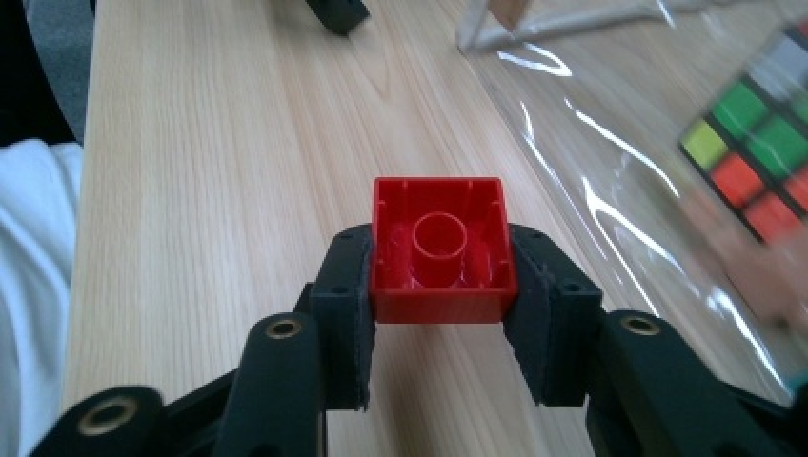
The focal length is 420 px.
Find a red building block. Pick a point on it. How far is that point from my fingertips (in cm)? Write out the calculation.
Where the fingertips would meet: at (436, 252), depth ≈ 11.2 cm
Red building block: at (441, 265), depth ≈ 8.8 cm
Ahead = object depth - fingertip depth = 8.8 - 11.2 = -2.4 cm
Right of the fingertips ≈ -0.1 cm
Down from the fingertips ≈ 0.1 cm
Straight-line distance = √(ahead² + right² + down²) = √((-2.4)² + (-0.1)² + 0.1²) = 2.4 cm
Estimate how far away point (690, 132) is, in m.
0.165
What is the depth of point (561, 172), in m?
0.165
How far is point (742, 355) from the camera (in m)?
0.129
